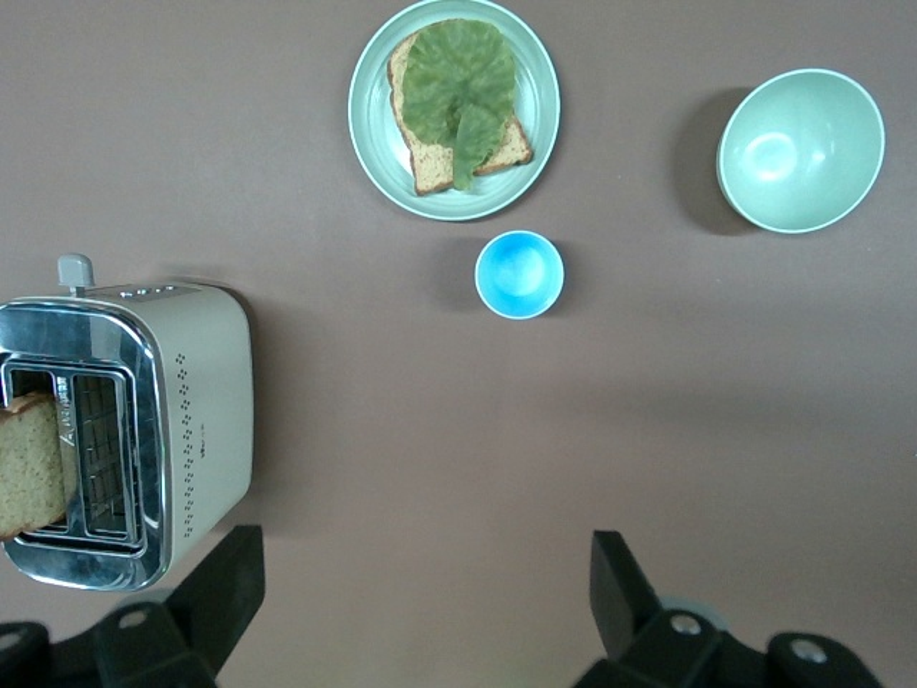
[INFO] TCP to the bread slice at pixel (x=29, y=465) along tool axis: 27.1 centimetres
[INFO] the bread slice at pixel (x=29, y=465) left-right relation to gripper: left
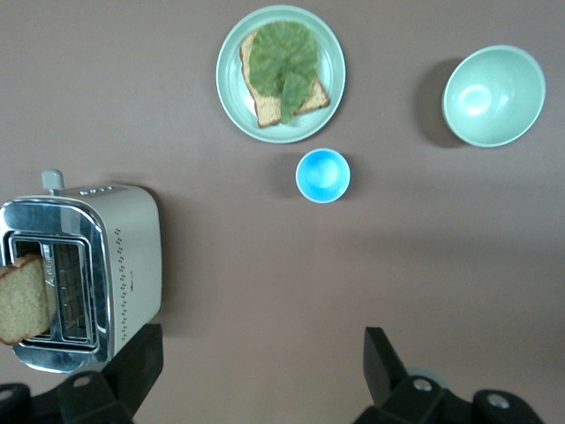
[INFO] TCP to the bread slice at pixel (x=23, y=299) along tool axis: 27.0 centimetres
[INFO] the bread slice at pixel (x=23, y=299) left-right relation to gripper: left
